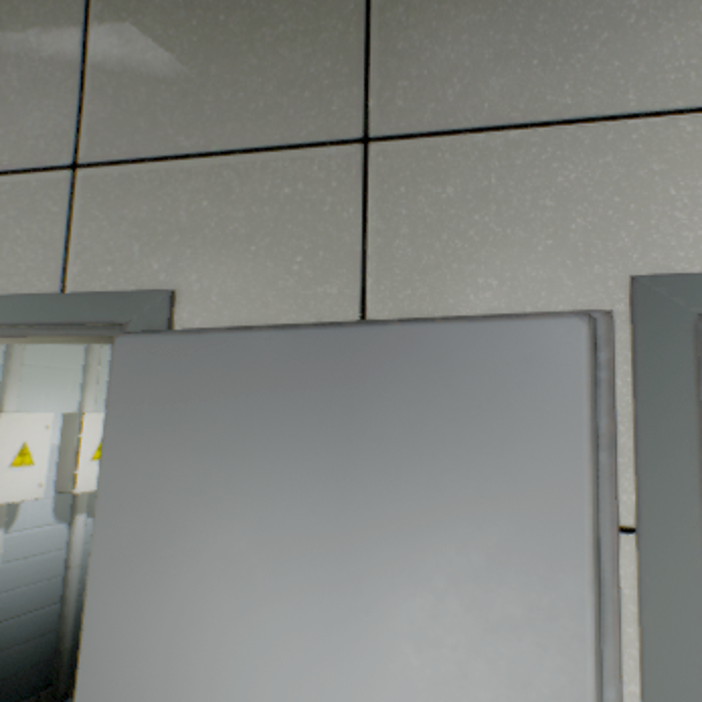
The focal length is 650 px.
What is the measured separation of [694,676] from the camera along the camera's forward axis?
1329mm

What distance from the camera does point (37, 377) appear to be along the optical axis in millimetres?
4409

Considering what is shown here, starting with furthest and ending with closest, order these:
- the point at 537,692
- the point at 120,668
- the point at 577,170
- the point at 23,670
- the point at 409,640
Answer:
the point at 23,670, the point at 120,668, the point at 577,170, the point at 409,640, the point at 537,692

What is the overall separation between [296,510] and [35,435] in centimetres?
319

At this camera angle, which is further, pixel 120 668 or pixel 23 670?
pixel 23 670

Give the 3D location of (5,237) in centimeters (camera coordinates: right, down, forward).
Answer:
(-108, -38, 224)

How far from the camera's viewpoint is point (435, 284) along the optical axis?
65.5 inches

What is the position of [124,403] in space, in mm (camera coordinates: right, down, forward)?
(-584, 130, 1852)

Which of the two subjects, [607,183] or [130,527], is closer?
[607,183]

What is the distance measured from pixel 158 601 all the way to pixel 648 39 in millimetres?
1855

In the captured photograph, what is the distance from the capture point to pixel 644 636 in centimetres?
138

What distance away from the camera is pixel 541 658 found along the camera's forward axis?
46.8 inches

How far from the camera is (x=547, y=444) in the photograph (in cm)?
122

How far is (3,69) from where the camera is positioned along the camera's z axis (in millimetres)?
2338

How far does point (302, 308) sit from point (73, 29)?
130cm

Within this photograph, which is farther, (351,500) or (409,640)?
(351,500)

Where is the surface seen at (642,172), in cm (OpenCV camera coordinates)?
(72, -44, 148)

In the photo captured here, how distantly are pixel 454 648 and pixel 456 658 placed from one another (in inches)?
0.7

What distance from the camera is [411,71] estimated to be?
1749 millimetres

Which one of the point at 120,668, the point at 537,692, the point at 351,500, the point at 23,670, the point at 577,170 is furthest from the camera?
the point at 23,670

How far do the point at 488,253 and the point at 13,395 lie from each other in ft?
11.5

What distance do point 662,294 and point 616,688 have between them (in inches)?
32.4

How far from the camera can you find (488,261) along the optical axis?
1.61 m
